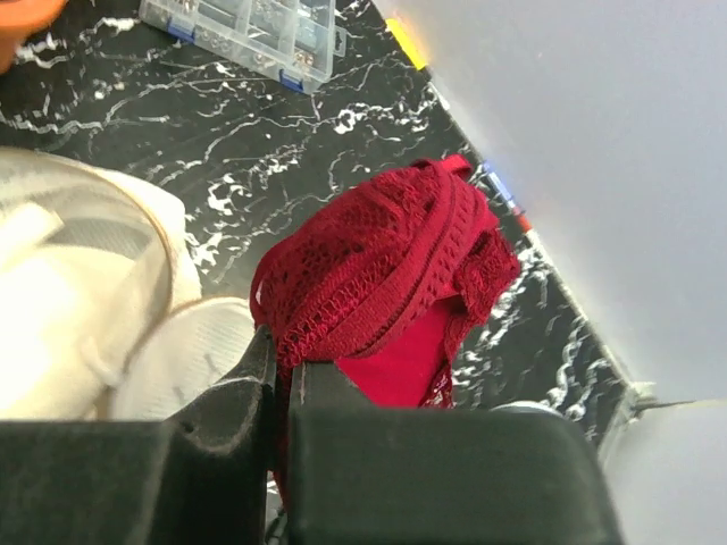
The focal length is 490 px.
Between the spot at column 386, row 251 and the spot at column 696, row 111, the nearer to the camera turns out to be the spot at column 386, row 251.
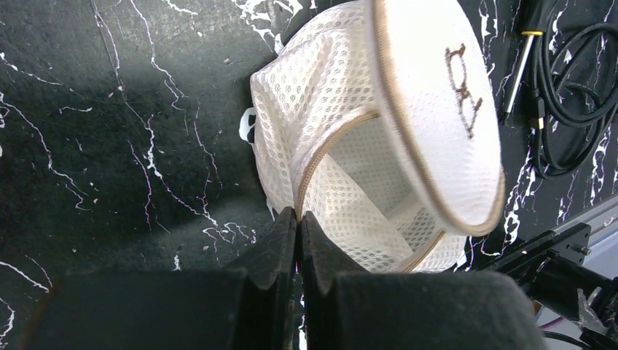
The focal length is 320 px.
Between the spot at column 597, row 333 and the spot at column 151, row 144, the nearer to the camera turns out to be the spot at column 151, row 144.
